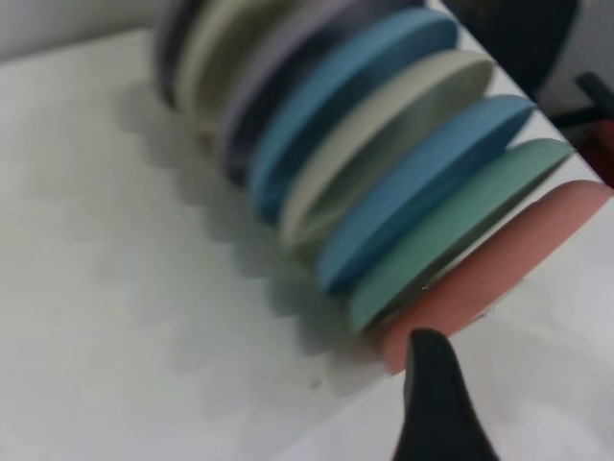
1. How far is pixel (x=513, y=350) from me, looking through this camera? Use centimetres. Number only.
46.9
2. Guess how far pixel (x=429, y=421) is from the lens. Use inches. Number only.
3.6
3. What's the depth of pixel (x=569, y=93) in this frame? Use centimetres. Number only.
125.8
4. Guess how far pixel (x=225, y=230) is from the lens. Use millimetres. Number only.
481
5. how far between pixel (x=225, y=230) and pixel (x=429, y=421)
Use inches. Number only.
15.8
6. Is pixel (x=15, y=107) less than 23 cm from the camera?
no
